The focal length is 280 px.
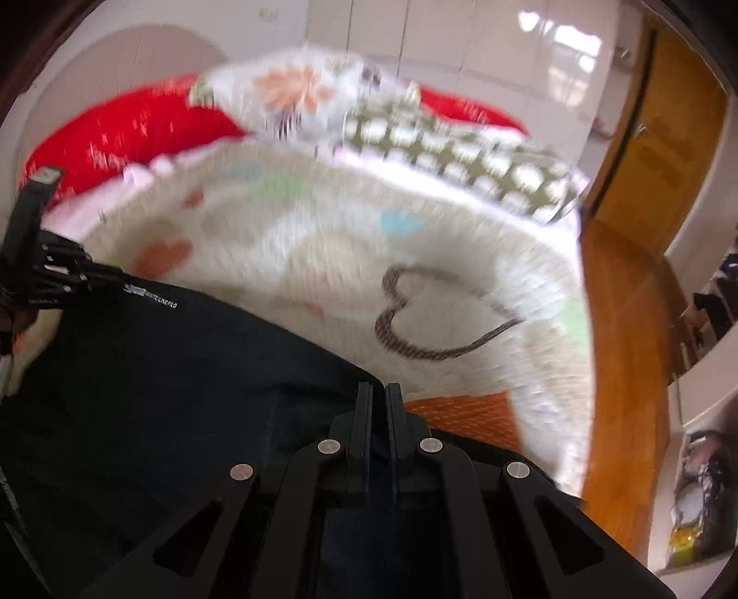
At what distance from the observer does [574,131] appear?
3.713 ft

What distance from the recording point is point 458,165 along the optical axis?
15.09 inches

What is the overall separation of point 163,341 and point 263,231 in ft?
0.551

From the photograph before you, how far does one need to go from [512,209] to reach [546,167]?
0.090 m

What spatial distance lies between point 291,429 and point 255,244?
0.209 metres

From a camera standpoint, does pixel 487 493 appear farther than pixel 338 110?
No

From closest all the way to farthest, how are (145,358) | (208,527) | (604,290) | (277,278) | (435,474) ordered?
(208,527) → (435,474) → (145,358) → (277,278) → (604,290)

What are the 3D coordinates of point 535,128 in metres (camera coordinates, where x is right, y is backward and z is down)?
(0.966, -1.251, -1.155)

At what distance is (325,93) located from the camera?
47.5cm

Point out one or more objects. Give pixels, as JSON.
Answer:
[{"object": "red headboard", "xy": [129, 133]}]

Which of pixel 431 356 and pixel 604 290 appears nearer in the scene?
pixel 431 356

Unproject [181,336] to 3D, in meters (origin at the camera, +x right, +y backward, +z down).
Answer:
(-0.157, -0.191, 0.015)

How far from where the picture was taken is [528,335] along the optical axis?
23.3cm

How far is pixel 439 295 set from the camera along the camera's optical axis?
0.251 m

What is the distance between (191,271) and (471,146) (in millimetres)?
429

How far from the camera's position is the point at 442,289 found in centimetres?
25.7

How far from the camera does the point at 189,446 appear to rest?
0.482 feet

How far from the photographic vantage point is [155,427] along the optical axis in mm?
148
